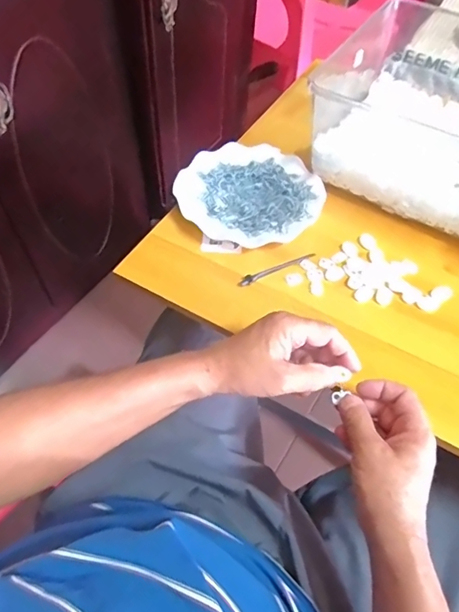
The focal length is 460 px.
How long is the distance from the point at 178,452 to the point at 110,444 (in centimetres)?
9.6

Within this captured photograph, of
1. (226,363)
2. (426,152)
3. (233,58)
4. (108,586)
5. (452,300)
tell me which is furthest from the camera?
(233,58)

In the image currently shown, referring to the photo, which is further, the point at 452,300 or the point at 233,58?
the point at 233,58

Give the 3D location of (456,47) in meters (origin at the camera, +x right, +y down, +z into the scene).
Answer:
(0.432, -0.493, 0.873)

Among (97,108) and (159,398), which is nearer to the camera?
(159,398)

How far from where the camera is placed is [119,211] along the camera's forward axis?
3.410 feet

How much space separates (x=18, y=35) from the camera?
2.114 feet

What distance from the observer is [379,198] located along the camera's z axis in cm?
59.1

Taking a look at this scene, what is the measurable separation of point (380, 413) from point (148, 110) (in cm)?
78.0

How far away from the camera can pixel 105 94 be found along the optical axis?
873 millimetres

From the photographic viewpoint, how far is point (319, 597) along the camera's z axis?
41.9 centimetres

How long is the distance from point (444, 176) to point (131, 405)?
0.535 m

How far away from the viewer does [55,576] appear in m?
0.297

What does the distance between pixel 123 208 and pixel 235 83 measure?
429 millimetres

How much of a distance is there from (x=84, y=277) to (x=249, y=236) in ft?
2.062

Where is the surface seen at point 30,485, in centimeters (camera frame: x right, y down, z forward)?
(-16.2, 14.6, 37.2)

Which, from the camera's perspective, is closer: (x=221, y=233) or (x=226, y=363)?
(x=226, y=363)

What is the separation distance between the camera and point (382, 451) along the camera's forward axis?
37.1cm

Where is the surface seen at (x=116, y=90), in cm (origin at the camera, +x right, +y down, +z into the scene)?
(-21.7, -41.4, 88.0)

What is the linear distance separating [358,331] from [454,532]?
0.756 feet

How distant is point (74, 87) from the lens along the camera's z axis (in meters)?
0.828

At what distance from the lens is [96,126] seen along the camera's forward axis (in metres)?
0.909

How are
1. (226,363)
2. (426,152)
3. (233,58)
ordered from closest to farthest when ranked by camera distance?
1. (226,363)
2. (426,152)
3. (233,58)
